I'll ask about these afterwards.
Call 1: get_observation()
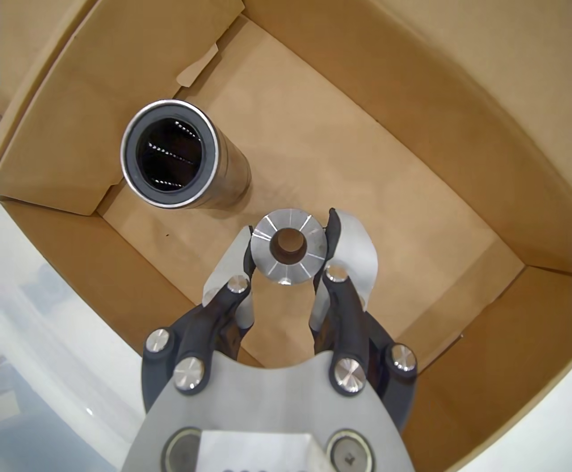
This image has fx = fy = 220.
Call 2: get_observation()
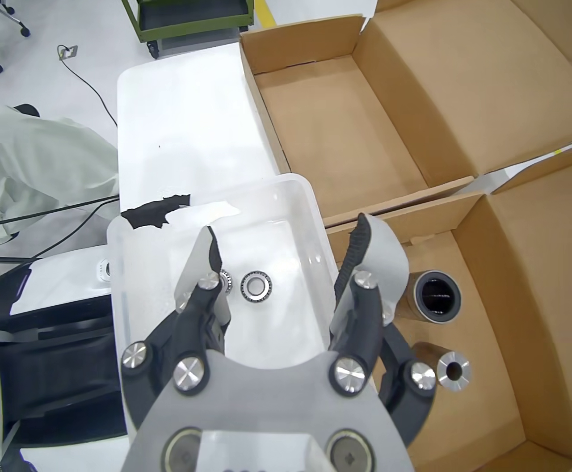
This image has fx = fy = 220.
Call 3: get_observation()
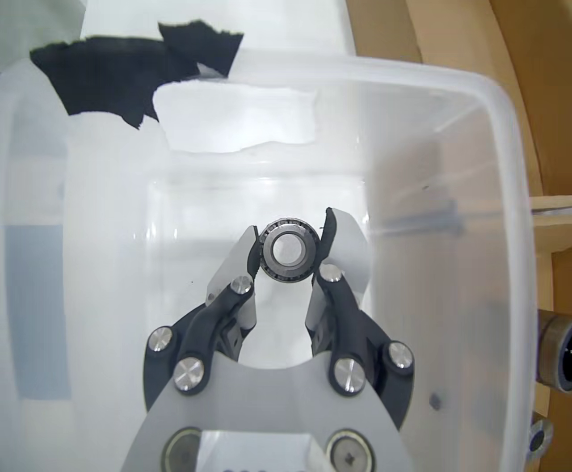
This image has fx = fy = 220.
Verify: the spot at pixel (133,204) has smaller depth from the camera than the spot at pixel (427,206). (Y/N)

N

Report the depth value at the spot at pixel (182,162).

around 6.2 inches

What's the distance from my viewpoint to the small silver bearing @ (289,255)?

around 4.8 inches

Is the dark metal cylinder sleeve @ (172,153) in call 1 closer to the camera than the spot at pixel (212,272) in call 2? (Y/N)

N

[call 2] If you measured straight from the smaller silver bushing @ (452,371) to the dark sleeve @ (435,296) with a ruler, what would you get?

around 3.0 inches

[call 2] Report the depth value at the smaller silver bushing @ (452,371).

around 7.7 inches

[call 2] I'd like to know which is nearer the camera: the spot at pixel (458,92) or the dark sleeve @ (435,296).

the dark sleeve @ (435,296)

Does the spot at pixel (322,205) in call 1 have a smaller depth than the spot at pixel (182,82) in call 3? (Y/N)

N

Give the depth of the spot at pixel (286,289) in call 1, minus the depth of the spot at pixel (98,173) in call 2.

-12.9 inches

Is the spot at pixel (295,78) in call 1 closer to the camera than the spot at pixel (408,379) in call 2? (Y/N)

N

